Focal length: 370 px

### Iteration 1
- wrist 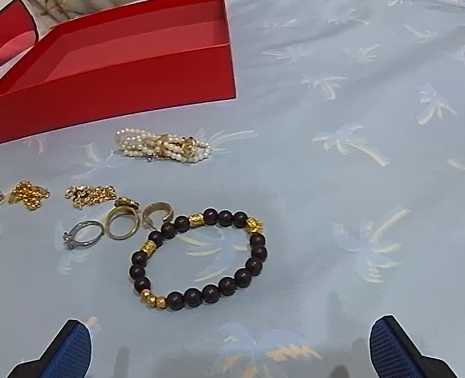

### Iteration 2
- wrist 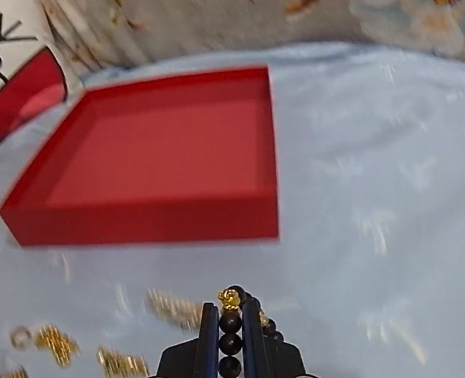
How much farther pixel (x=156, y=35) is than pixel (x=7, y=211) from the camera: 27.7 centimetres.
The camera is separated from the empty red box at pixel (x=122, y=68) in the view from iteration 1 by 28.0 centimetres.
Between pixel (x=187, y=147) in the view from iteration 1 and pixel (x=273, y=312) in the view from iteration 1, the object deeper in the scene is pixel (x=187, y=147) in the view from iteration 1.
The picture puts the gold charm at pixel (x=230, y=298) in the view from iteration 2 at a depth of 12.9 centimetres.
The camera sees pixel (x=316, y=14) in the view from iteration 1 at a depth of 42.8 centimetres.
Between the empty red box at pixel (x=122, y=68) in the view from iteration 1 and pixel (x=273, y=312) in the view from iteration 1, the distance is 22.5 centimetres.
